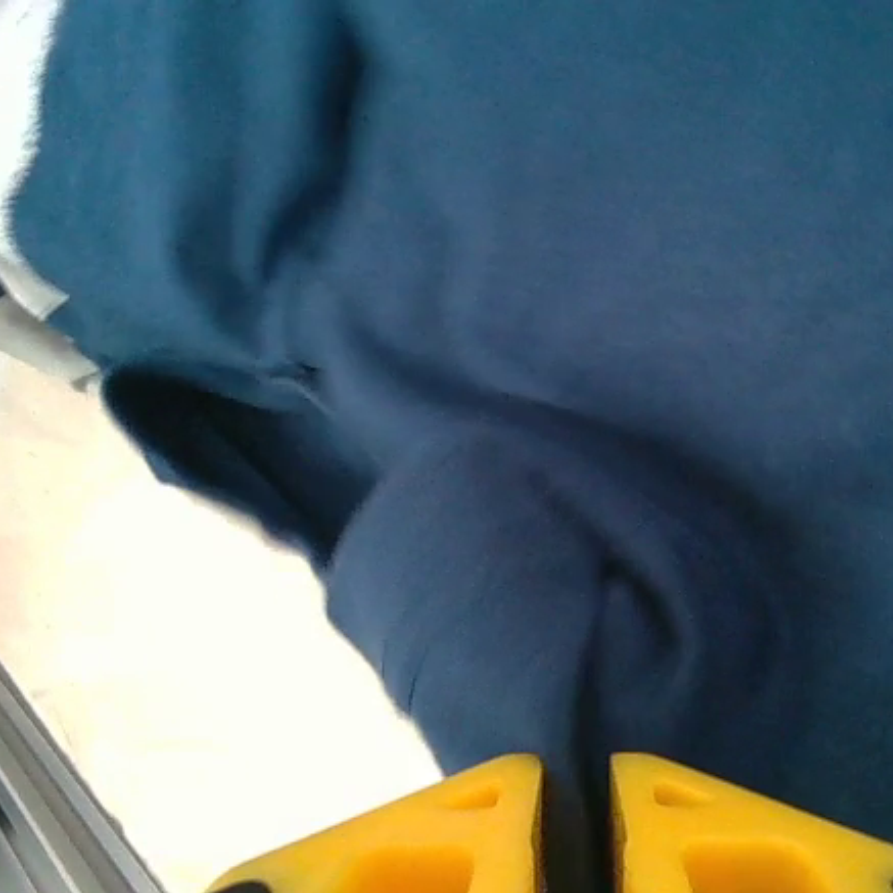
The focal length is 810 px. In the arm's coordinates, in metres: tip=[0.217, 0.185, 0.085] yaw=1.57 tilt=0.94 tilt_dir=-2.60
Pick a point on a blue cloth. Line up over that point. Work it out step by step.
Blue cloth: pixel (720, 379)
Going straight down, the gripper lands at: (575, 796)
Error right in the image ≈ 0.004 m
Error up in the image ≈ 0.068 m
Image right, in the arm's axes = (cos(yaw), sin(yaw)) = (cos(1.57), sin(1.57)) = (0.001, 1.000)
Image up, in the arm's axes = (-sin(yaw), cos(yaw)) = (-1.000, 0.001)
Move = error right × image right + error up × image up = 0.004 × (0.001, 1.000) + 0.068 × (-1.000, 0.001) = (-0.068, 0.004) m
Goal = tip + move = (0.217, 0.185) + (-0.068, 0.004) = (0.149, 0.189) m
Length of the move = √((-0.068)² + 0.004²) = 0.068 m
Lined up already (within 0.02 m)? 0.068 ≥ 0.02, so no
